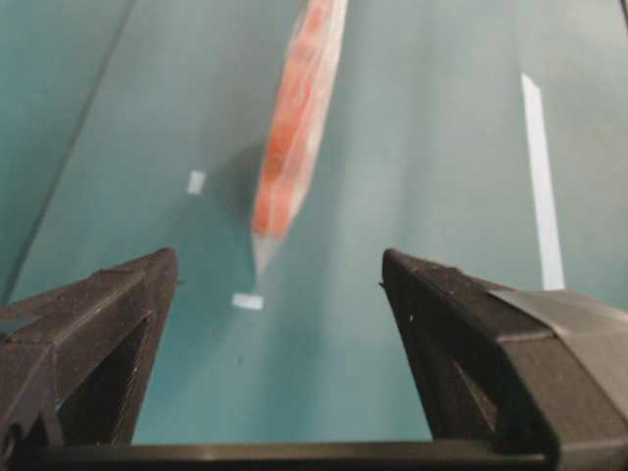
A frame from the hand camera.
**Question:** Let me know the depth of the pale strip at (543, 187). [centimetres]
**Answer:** 47.4 centimetres

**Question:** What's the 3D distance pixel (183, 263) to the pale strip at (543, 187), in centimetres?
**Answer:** 27.8 centimetres

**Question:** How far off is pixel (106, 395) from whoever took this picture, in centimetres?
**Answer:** 12.1 centimetres

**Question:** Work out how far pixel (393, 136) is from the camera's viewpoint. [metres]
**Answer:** 0.470 metres

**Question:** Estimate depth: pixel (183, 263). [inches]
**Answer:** 14.8 inches

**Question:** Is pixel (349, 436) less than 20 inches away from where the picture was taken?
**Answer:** yes

